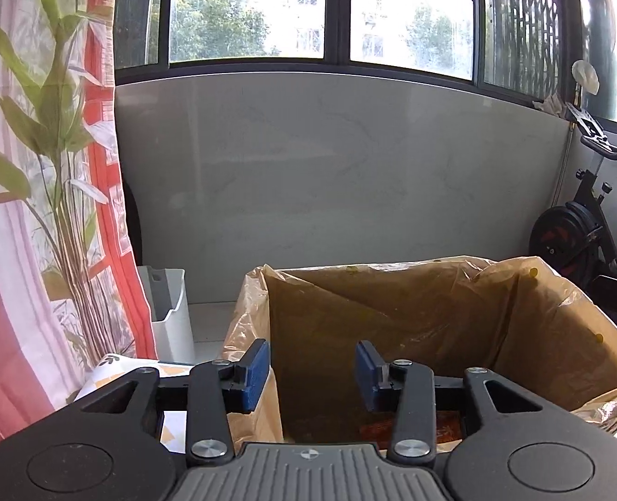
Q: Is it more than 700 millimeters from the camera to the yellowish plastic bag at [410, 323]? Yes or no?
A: No
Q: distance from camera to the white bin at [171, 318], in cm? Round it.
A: That's 85 centimeters.
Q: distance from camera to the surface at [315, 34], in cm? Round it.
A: The surface at [315, 34] sits about 127 centimeters away.
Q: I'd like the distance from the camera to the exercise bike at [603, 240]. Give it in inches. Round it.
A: Its depth is about 44 inches.
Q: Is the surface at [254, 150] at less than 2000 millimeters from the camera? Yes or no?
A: Yes
